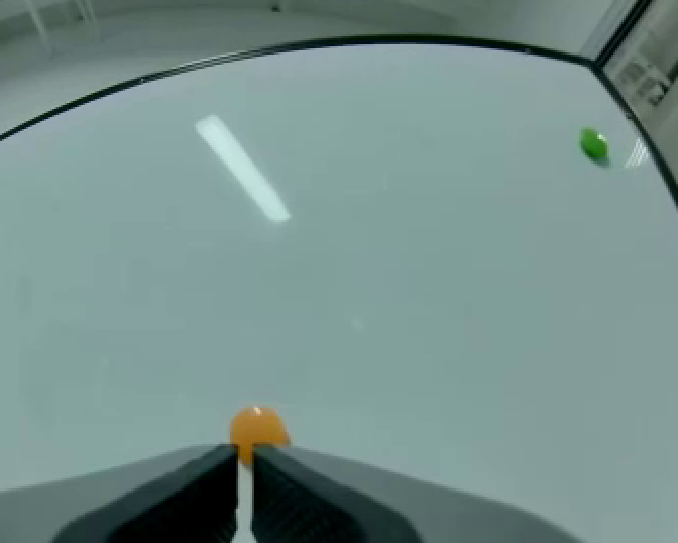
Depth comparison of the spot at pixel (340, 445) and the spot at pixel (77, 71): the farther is the spot at pixel (77, 71).
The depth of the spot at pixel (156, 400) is 15cm.
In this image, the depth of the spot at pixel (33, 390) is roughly 14cm.
